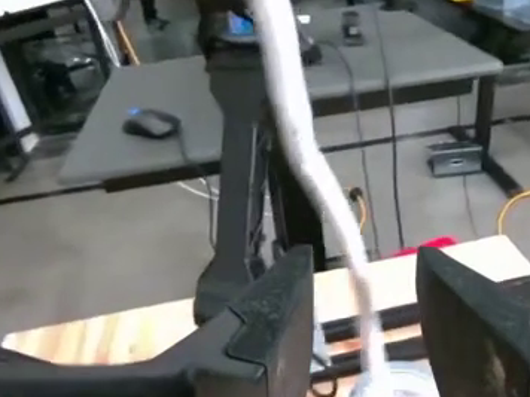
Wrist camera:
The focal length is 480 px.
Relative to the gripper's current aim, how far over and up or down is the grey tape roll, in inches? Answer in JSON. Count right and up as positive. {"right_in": 3.2, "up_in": -12.1}
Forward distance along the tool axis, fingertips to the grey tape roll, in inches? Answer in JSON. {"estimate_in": 11.5}
